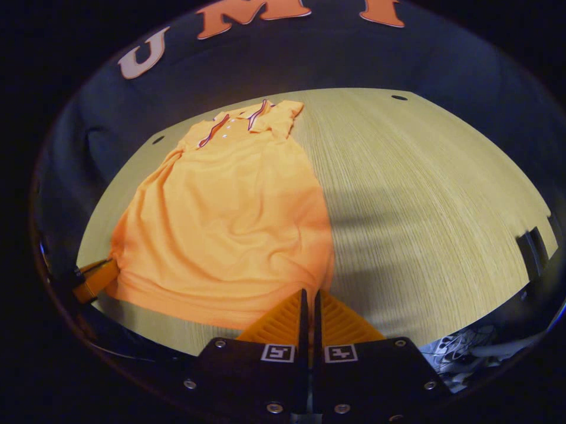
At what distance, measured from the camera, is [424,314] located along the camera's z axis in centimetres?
9.8

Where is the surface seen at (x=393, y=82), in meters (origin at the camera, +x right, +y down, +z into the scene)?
(0.374, -0.547, 0.446)

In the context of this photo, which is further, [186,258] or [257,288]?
[186,258]

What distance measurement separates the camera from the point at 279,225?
18.0 cm

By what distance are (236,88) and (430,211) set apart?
677mm

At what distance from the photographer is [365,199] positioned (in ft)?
0.593

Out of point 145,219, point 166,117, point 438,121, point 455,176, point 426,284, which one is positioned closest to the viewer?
point 426,284

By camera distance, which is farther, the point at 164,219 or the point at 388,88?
the point at 388,88

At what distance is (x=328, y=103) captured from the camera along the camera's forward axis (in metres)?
0.391

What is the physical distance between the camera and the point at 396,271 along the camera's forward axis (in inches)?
5.03

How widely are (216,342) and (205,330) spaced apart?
0.292 ft

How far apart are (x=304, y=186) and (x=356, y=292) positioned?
0.132 m

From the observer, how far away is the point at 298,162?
0.765ft

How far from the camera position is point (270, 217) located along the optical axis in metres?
0.188

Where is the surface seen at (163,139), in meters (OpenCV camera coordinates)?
(-0.412, -0.275, 0.501)

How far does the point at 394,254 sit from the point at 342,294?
6.0cm

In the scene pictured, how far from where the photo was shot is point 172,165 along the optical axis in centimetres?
30.1

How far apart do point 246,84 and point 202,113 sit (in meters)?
0.208

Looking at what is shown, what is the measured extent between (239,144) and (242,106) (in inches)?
13.73

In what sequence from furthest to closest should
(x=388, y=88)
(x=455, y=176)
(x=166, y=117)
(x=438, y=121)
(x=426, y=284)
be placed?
(x=166, y=117) → (x=388, y=88) → (x=438, y=121) → (x=455, y=176) → (x=426, y=284)

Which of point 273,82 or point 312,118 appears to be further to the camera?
point 273,82

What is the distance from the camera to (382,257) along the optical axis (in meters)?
0.139

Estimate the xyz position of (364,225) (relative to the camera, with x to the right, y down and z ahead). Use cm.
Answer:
(7.4, 1.4, 16.2)
